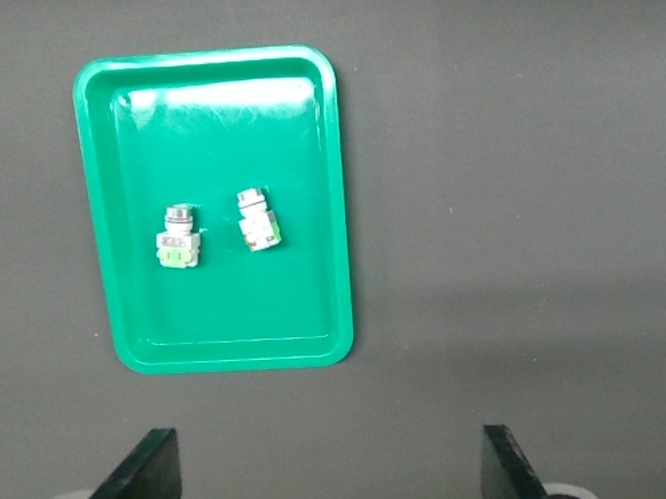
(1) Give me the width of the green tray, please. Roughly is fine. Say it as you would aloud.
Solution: Twenty-six centimetres
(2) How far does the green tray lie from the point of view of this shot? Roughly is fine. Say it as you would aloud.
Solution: Fifty-five centimetres
